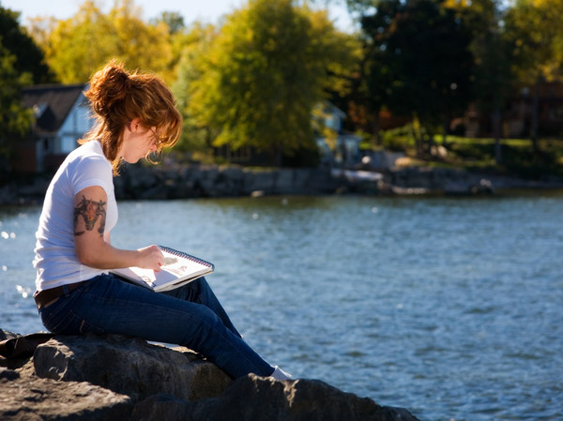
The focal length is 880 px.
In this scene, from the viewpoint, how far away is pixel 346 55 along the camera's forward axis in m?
60.7

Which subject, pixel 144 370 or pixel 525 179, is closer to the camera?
pixel 144 370

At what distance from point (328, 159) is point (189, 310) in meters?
63.3

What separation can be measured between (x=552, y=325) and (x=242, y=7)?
4818 centimetres

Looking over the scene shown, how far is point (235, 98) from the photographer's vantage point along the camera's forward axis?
2327 inches

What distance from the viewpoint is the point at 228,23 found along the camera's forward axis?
6116 cm

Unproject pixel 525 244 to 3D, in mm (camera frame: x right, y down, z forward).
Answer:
(8139, 1125, 29312)

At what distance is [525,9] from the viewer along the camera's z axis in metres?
69.9

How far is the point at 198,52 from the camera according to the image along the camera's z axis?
62594 millimetres

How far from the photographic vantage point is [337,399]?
4.23m

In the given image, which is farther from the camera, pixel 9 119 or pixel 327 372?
pixel 9 119

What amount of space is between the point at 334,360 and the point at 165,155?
49.7 m

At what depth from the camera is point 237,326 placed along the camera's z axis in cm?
1534

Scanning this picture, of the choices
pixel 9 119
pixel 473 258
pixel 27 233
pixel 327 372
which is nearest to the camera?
pixel 327 372

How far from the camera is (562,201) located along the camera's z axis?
50625 millimetres

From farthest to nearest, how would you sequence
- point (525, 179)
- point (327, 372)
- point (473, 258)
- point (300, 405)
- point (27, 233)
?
1. point (525, 179)
2. point (27, 233)
3. point (473, 258)
4. point (327, 372)
5. point (300, 405)

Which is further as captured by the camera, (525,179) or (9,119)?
(525,179)

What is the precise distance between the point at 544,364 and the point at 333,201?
129ft

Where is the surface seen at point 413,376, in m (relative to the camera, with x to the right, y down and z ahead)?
(1.80, 2.26, 11.99)

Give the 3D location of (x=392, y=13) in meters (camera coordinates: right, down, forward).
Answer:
(9.02, -15.99, 71.44)

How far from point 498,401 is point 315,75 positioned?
163 feet

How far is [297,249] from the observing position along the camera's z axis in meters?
28.6

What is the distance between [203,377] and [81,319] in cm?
76
